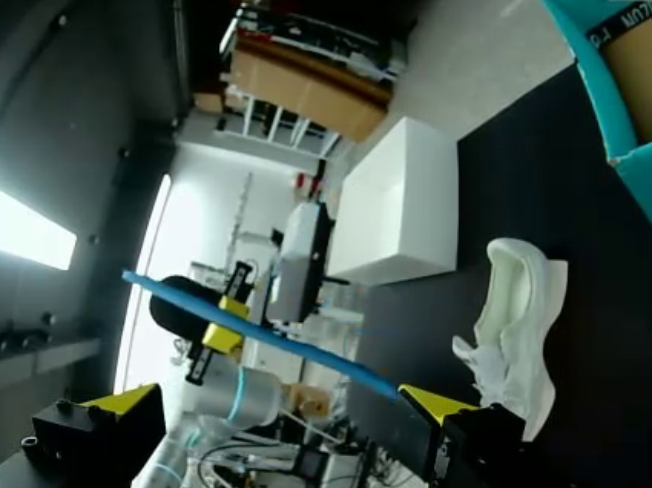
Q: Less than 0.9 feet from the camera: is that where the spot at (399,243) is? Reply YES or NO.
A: NO
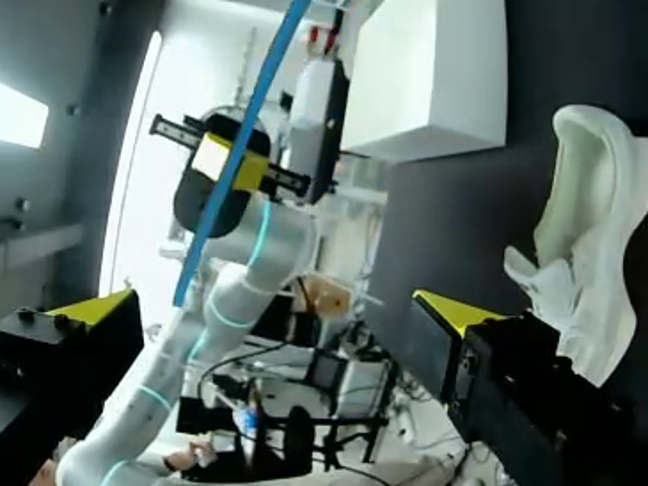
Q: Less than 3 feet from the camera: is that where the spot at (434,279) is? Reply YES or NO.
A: YES
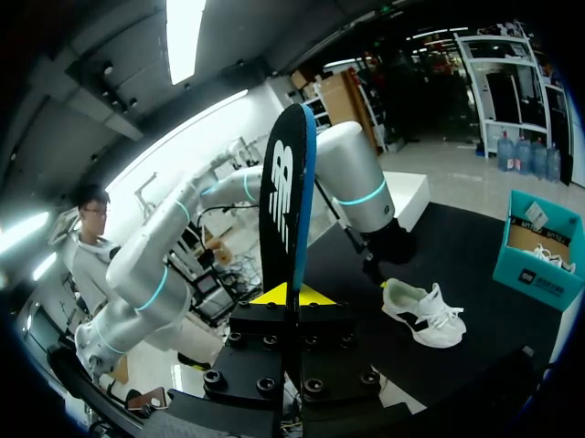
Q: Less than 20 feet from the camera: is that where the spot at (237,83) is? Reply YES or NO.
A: YES
